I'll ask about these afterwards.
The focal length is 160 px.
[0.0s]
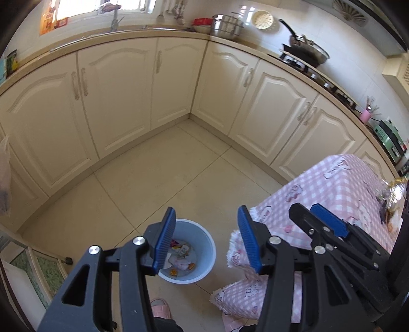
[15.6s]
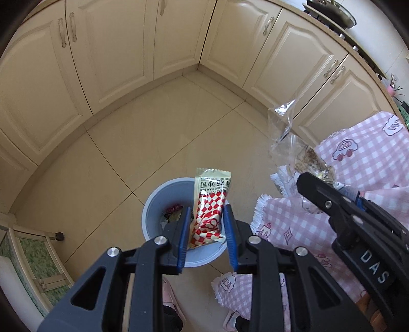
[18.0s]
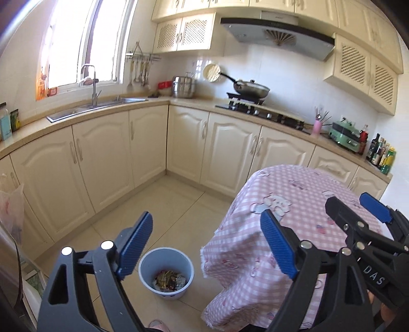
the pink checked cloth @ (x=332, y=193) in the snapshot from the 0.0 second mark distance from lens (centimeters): 23.2
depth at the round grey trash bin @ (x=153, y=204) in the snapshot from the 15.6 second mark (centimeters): 42.3
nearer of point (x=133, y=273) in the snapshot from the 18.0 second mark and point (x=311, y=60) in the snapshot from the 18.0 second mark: point (x=133, y=273) in the snapshot from the 18.0 second mark
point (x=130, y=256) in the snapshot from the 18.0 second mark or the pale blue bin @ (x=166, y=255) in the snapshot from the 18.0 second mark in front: point (x=130, y=256) in the snapshot from the 18.0 second mark
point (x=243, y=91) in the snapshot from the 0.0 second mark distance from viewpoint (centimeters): 93.2
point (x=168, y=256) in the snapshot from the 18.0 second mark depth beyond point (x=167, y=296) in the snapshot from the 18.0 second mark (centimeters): 17.6
